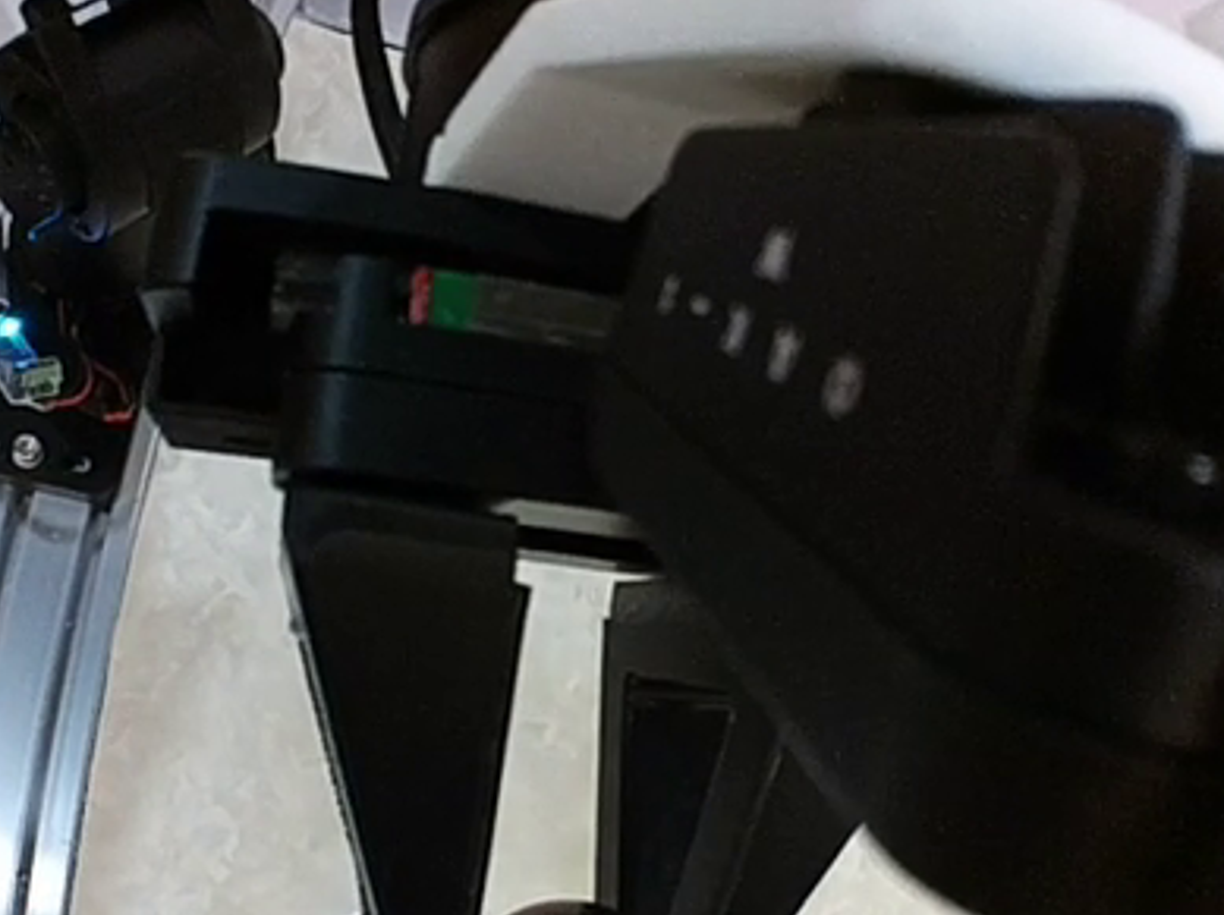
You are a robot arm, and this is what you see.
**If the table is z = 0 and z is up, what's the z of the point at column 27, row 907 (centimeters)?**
0.0 centimeters

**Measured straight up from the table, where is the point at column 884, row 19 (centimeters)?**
35.4 centimeters

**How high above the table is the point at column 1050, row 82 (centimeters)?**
35.6 centimeters

